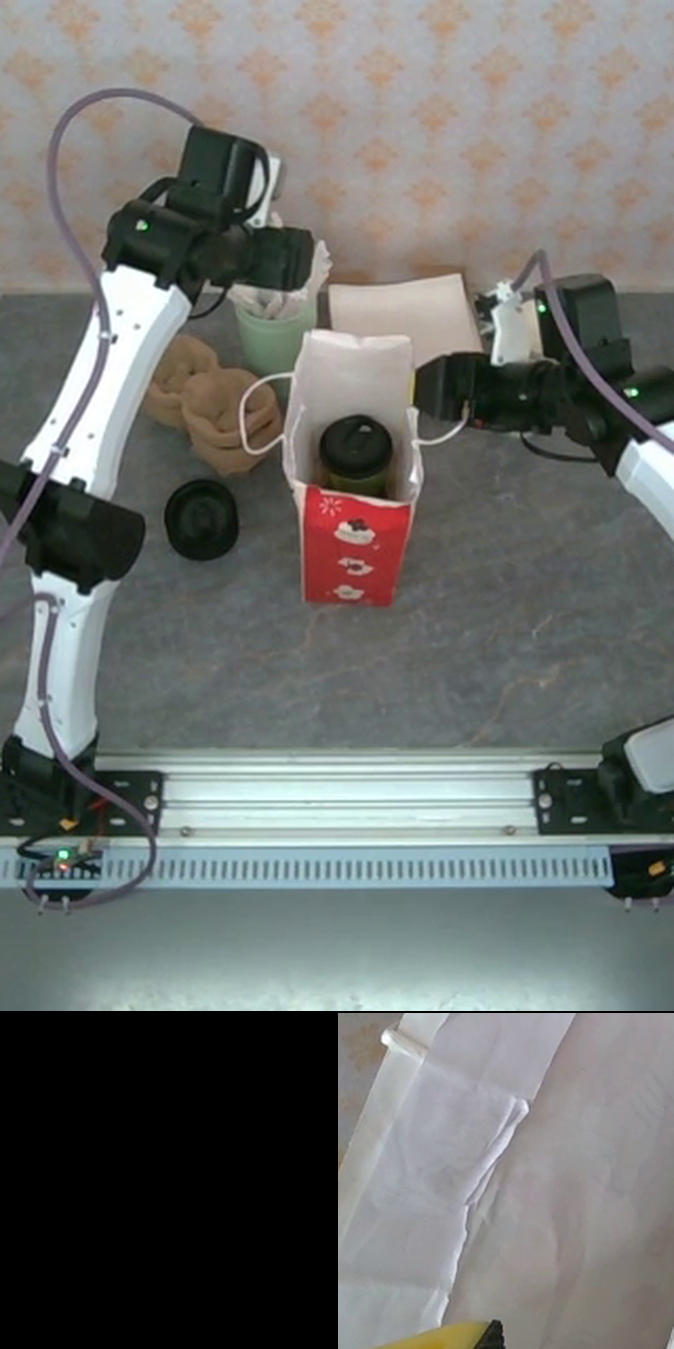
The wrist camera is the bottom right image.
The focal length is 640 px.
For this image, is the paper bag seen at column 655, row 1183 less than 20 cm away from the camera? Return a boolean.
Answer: False
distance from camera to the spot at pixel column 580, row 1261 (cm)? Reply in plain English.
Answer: In camera coordinates, the spot at pixel column 580, row 1261 has a depth of 27.2 cm.
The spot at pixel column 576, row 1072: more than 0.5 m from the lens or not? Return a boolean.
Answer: False
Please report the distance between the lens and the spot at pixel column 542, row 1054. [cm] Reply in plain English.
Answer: The spot at pixel column 542, row 1054 sits 21.8 cm from the camera.
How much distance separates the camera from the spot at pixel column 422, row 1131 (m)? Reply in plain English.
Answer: In this image, the depth of the spot at pixel column 422, row 1131 is roughly 0.213 m.
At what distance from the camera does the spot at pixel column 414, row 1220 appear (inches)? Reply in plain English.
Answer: Looking through the camera, the spot at pixel column 414, row 1220 is about 8.9 in away.
